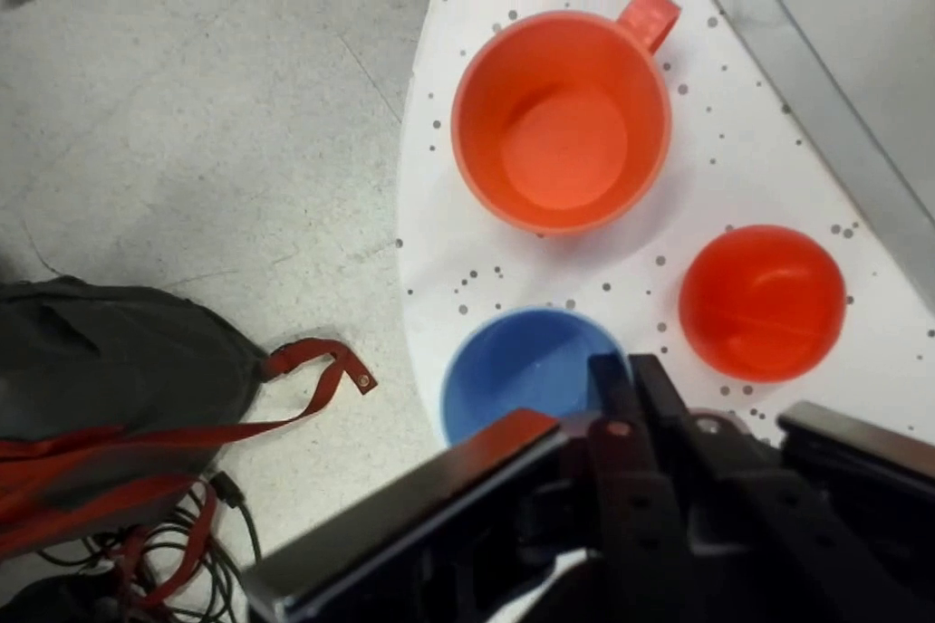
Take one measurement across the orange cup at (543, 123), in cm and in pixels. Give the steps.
True span ~ 5.9 cm
Edges: (451, 123), (670, 123)
Span in the image = 670 - 451 = 219 px
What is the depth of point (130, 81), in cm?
80.4
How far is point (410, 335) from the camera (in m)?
0.227
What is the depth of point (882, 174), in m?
0.196
